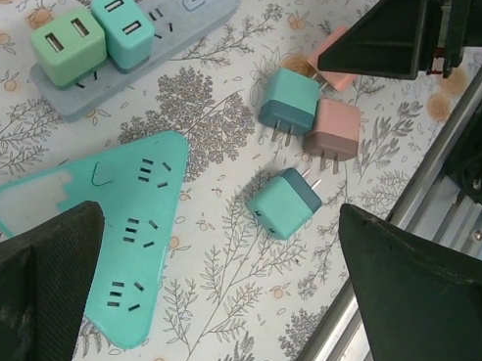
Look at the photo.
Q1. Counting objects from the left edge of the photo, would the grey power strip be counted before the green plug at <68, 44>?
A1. No

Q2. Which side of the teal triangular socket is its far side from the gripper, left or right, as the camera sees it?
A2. Left

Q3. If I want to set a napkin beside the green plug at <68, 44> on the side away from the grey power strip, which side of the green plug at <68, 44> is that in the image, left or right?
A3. Left

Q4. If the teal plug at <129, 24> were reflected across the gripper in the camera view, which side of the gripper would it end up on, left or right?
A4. Right

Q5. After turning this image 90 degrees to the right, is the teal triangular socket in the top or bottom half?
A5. Top

